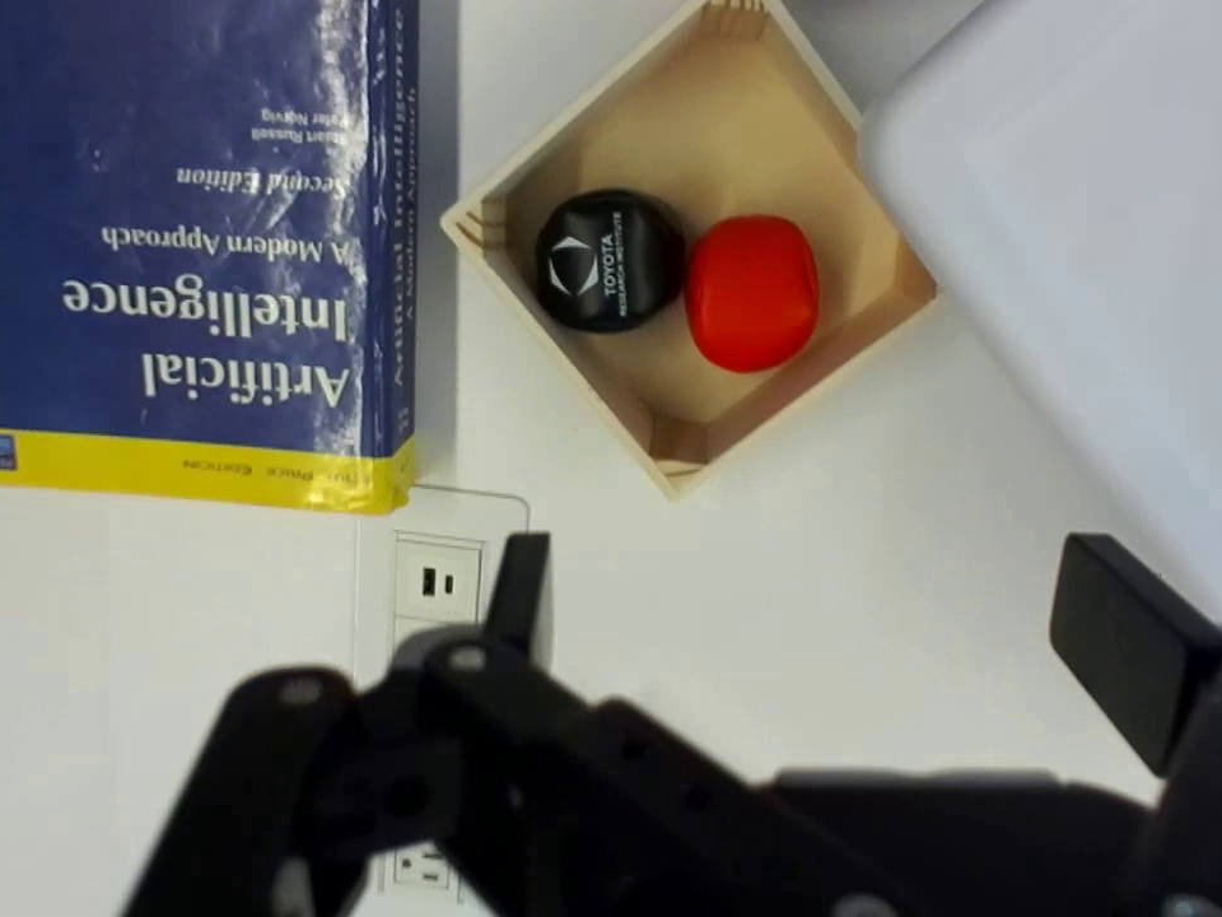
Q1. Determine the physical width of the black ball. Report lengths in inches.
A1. Probably around 2.0 inches.

